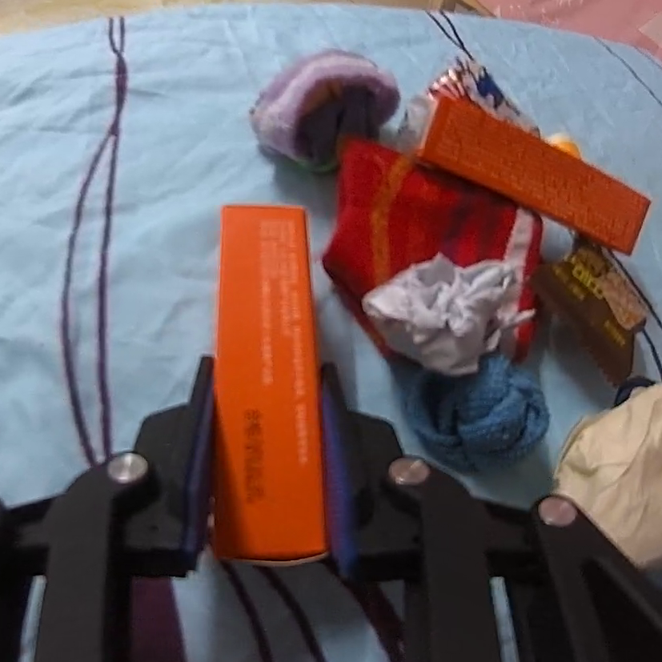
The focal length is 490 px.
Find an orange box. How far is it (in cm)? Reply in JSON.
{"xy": [269, 484], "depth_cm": 9.5}
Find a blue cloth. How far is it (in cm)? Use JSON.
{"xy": [483, 419], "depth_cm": 10.9}
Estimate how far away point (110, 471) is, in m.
0.076
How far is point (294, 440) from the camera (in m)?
0.100
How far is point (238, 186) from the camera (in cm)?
18.7
